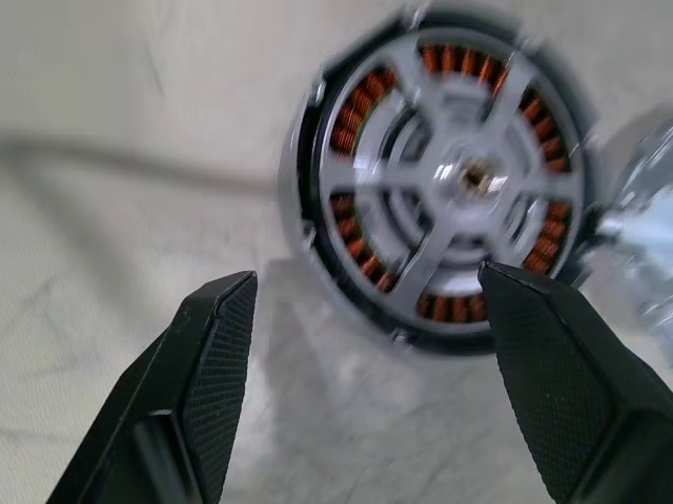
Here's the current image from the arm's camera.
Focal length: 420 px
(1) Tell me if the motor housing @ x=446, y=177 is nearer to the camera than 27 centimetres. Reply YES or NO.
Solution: YES
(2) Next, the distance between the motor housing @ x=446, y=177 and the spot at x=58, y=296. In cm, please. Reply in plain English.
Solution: Taking depth into account, the motor housing @ x=446, y=177 and the spot at x=58, y=296 are 11 centimetres apart.
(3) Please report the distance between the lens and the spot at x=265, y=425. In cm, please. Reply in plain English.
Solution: The spot at x=265, y=425 sits 12 centimetres from the camera.
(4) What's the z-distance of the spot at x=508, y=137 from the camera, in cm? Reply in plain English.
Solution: The spot at x=508, y=137 lies at roughly 12 centimetres from the camera.
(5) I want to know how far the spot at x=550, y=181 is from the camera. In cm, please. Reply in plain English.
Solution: The z-distance from the camera to the spot at x=550, y=181 is 12 centimetres.
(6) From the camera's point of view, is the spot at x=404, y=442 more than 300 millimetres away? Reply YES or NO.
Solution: NO
